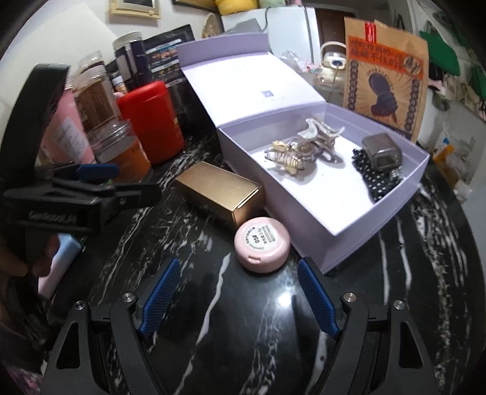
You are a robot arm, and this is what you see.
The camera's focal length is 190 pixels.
**A hand reaching in from which edge of the photo is more likely to knock the metal block at column 380, row 164, right or left?
Options: right | left**
right

**Which of the metal block at column 380, row 164 or the pink round compact survives longer if the picture is cropped upward from its bottom?
Options: the pink round compact | the metal block**
the metal block

**A tool is carried from the metal block at column 380, row 164 straight over to the pink round compact. Does it head left or right in the picture?
Options: right | left**
left

